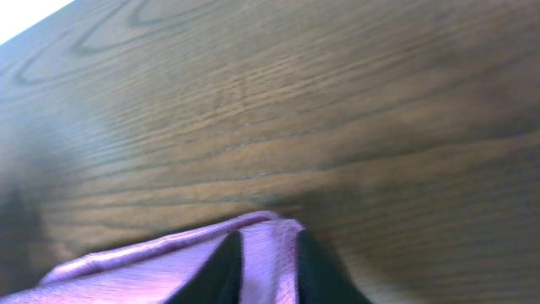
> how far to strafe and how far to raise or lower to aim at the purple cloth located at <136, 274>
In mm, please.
84 mm to the left, 73 mm down.
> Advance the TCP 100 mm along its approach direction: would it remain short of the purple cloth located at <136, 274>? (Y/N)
N.
